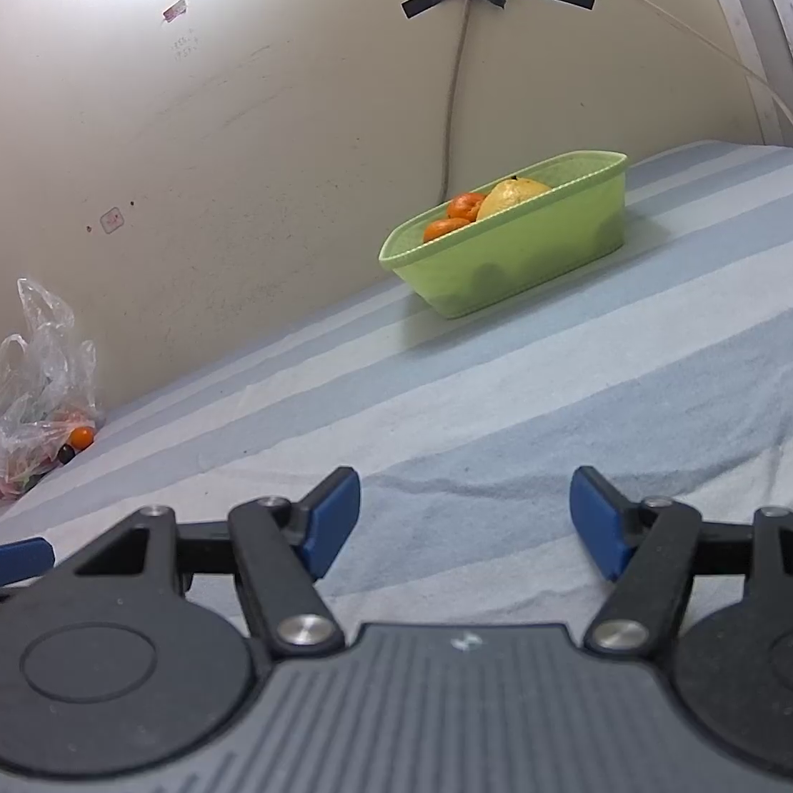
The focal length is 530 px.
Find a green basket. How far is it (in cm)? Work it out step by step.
Position in the image: (568, 226)
Endpoints: (405, 281), (624, 185)
Apparent size = √((624 − 405)² + (281 − 185)²) = 239 px
Real size ≈ 14.6 cm
Distance = focal length × real size ÷ apparent size = 530 × 14.6 ÷ 239 = 32.4 cm
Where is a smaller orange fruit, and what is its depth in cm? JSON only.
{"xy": [465, 207], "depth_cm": 36.8}
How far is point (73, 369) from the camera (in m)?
0.55
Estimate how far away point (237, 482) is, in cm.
26.8
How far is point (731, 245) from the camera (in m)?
0.26
